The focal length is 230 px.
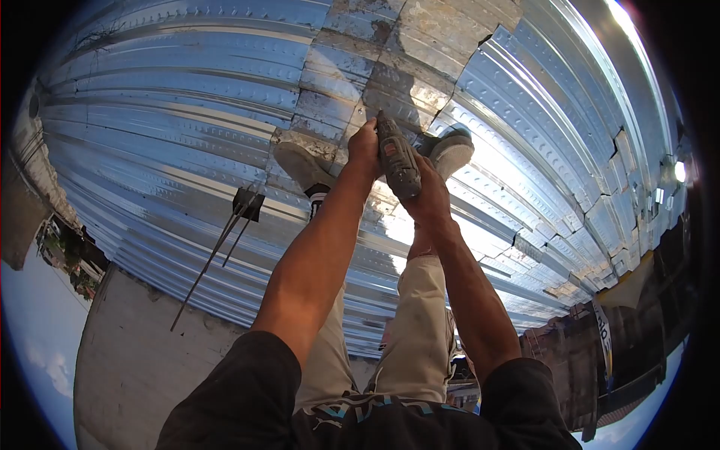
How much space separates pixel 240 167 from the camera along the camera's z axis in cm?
77.6

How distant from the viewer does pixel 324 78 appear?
1.527 ft

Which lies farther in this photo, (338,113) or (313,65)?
(338,113)

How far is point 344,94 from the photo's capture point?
1.621 feet

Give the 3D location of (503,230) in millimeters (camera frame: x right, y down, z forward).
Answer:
(650, -22, 825)

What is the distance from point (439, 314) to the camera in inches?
17.23

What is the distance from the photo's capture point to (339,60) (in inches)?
16.63

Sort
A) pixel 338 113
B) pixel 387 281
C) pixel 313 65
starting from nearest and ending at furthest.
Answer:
pixel 313 65 → pixel 338 113 → pixel 387 281

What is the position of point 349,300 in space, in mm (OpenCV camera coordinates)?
(-5, 438, 1522)

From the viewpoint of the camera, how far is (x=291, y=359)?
0.627ft

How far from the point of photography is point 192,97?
0.533 m

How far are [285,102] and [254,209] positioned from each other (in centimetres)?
45.0

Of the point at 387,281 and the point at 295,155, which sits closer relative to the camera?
the point at 295,155

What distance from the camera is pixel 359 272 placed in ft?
3.749

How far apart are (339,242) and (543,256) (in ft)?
3.882

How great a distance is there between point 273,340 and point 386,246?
2.907 ft

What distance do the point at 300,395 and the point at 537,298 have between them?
1.707 meters

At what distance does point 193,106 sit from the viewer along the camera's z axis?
1.825 ft

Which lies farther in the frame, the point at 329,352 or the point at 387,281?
the point at 387,281

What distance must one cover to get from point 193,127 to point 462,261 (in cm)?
85.7

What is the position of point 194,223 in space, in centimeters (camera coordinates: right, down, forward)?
(-81.0, -6.5, 100.0)

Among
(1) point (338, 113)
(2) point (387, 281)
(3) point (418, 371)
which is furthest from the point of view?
(2) point (387, 281)

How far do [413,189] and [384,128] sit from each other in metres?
0.131
